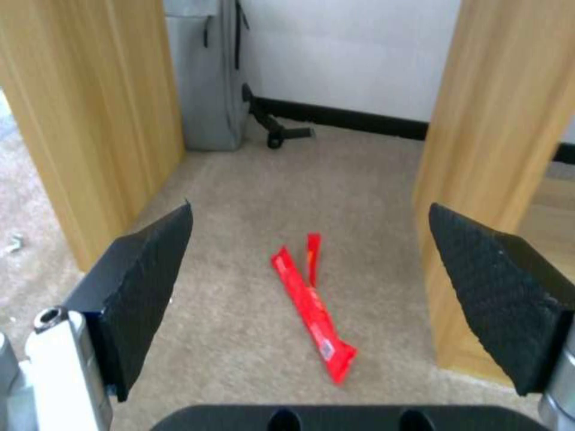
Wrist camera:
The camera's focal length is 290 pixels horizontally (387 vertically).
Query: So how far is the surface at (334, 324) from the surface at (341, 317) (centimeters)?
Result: 2.0 centimeters
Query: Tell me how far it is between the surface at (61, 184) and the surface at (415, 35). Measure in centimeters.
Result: 93.9 centimeters
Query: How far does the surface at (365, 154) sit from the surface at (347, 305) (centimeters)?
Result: 49.5 centimeters
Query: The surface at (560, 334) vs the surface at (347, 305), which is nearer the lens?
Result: The surface at (560, 334)
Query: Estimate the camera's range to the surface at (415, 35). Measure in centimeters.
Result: 87.3 centimeters
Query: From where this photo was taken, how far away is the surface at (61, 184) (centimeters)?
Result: 50.8 centimeters
